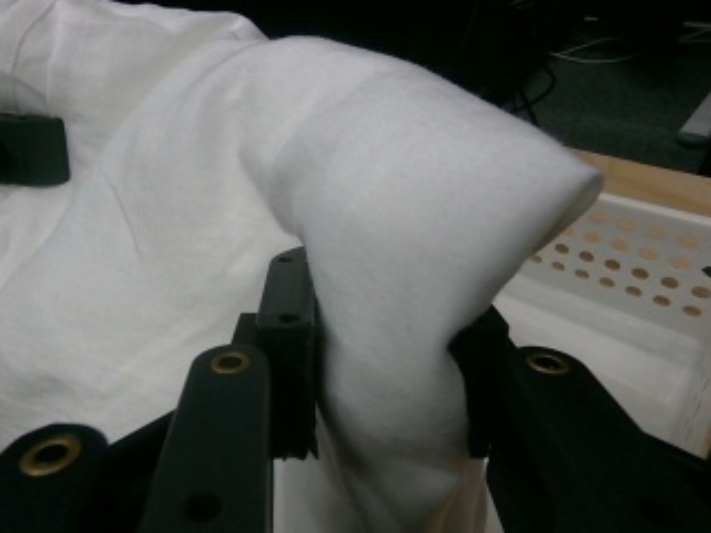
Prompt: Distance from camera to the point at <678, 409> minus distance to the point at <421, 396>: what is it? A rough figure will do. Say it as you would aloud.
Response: one hundred ninety-seven millimetres

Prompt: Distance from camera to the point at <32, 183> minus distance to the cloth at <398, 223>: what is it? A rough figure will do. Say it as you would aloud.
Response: seventy-eight millimetres

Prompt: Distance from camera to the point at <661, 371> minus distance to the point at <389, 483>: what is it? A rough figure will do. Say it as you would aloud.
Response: two hundred eight millimetres

